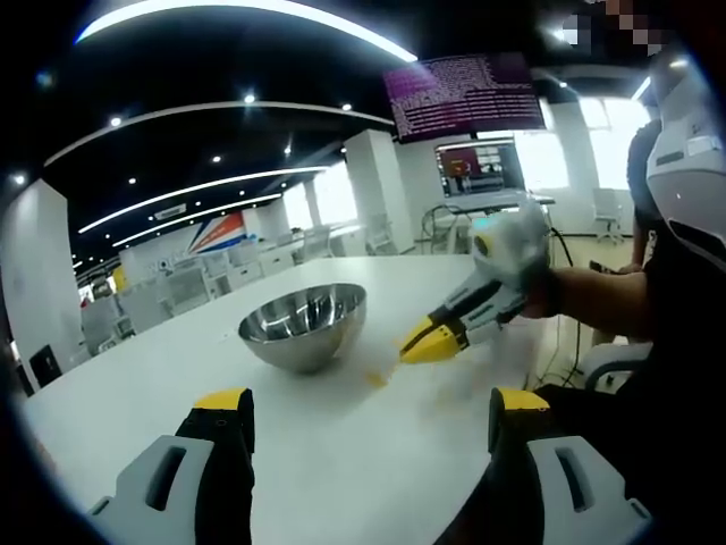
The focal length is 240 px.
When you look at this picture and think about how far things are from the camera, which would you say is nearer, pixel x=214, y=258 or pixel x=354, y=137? pixel x=214, y=258
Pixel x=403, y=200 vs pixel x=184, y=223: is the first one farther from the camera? no
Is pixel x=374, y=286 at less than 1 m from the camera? yes
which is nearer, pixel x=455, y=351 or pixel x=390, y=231 pixel x=455, y=351
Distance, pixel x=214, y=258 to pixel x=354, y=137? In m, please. 3.55 m
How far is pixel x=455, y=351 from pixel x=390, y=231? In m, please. 4.14 m
